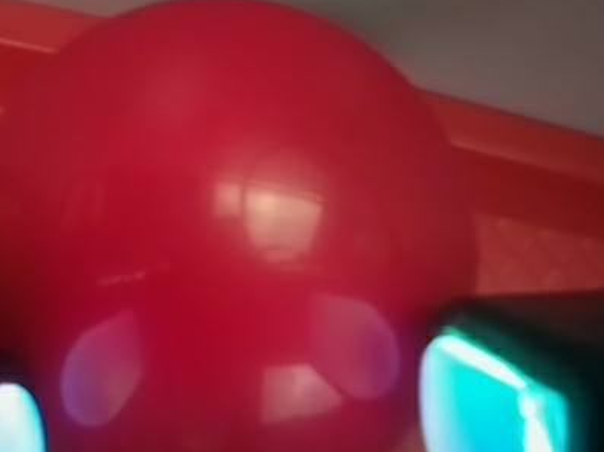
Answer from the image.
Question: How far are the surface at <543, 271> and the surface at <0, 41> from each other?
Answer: ~0.132 meters

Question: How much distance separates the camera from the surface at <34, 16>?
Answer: It's about 0.096 meters away.

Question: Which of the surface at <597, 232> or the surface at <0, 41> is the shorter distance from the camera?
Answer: The surface at <0, 41> is closest.

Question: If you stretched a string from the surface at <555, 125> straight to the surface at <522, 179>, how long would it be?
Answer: approx 0.015 meters

